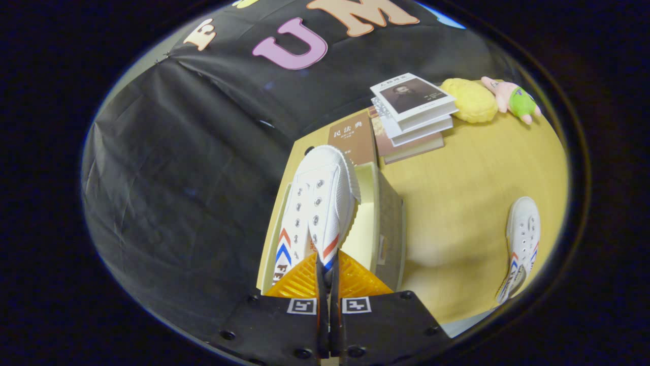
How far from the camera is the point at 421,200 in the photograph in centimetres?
32.5

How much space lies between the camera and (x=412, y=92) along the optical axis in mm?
330

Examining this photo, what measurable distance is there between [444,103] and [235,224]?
0.92 meters

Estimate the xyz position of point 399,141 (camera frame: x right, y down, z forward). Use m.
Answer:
(0.173, -0.134, 0.365)

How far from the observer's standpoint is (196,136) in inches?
22.77

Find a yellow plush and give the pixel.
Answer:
(472, 100)

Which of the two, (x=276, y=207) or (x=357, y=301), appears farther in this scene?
(x=276, y=207)

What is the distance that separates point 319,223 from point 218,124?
0.89 meters

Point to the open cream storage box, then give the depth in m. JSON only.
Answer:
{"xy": [378, 213], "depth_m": 0.189}

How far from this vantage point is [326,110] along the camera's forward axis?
0.80 meters

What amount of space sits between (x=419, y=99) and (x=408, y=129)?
0.10 m

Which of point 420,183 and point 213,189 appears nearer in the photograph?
point 420,183

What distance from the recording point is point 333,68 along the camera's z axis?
1.848 feet

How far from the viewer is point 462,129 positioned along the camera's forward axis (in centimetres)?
30.4

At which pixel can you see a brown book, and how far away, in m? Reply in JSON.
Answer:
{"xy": [353, 137], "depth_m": 0.500}

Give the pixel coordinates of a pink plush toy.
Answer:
(510, 97)

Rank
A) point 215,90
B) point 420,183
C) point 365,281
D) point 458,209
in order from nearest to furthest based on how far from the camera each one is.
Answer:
point 365,281
point 458,209
point 420,183
point 215,90

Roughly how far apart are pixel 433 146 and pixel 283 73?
0.76 m

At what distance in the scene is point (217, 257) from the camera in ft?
1.89

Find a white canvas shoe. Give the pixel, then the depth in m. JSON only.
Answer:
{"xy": [317, 203], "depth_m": 0.142}

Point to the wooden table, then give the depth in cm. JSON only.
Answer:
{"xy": [467, 173], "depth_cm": 27.3}

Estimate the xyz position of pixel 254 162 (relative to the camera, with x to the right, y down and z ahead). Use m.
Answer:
(-0.407, -0.172, 0.849)

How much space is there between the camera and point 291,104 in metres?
0.77
